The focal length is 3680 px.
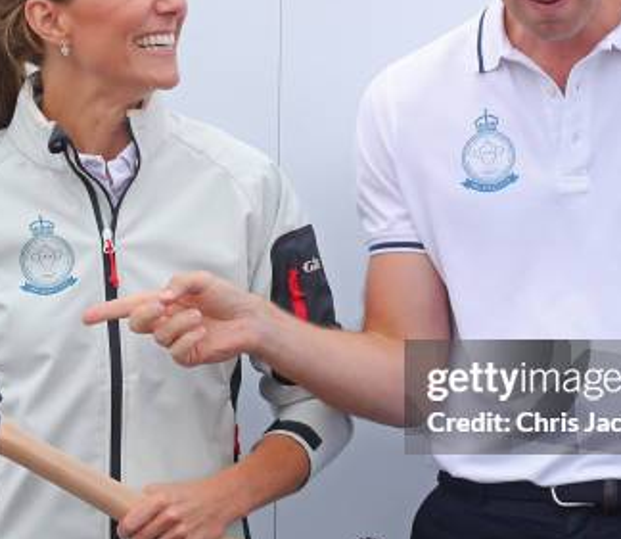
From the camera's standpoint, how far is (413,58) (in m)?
5.44

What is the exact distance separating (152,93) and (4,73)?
0.95 ft

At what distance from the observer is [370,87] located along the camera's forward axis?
17.9ft

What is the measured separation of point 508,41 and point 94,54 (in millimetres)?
590

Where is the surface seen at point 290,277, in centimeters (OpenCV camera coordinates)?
(-3, 1, 525)

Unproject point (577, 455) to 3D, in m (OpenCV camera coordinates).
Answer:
(0.36, 0.25, 4.91)

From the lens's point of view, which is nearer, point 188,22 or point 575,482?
point 575,482

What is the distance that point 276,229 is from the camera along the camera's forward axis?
5.28 metres

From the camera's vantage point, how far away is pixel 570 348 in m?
5.00

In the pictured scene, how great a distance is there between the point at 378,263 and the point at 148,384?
469 millimetres

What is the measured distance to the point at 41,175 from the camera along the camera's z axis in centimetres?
515

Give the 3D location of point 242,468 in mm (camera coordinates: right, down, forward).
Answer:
(-93, 272, 5023)

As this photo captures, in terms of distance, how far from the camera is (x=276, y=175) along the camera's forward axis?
17.5 feet

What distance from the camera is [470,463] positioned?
5.04 m

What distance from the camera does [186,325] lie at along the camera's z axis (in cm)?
464

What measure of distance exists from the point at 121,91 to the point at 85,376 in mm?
460

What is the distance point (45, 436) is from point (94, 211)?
0.36 m

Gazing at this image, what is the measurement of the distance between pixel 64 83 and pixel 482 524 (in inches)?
34.8

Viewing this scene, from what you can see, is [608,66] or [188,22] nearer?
[608,66]

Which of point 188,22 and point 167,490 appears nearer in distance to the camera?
point 167,490

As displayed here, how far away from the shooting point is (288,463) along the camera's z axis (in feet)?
16.7
